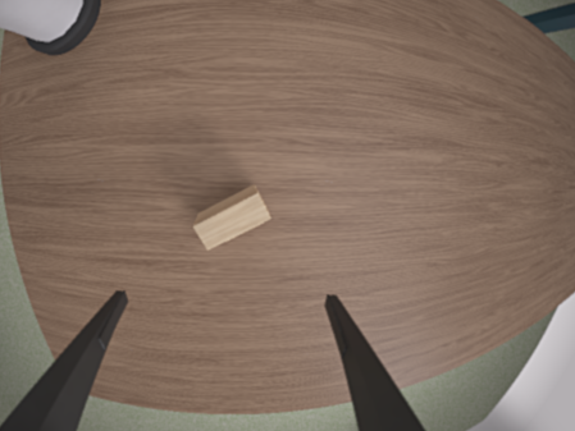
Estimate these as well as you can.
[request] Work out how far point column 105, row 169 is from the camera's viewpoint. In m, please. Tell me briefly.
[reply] In camera coordinates, point column 105, row 169 has a depth of 0.210 m.
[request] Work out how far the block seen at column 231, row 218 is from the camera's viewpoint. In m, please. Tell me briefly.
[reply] In camera coordinates, the block seen at column 231, row 218 has a depth of 0.210 m.
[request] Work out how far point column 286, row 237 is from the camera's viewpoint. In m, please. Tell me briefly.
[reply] In camera coordinates, point column 286, row 237 has a depth of 0.263 m.
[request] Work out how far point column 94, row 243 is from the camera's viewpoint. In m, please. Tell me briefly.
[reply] In camera coordinates, point column 94, row 243 has a depth of 0.228 m.
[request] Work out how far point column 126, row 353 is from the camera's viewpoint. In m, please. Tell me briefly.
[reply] In camera coordinates, point column 126, row 353 has a depth of 0.277 m.
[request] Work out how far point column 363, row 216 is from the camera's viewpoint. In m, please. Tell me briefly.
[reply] In camera coordinates, point column 363, row 216 has a depth of 0.273 m.
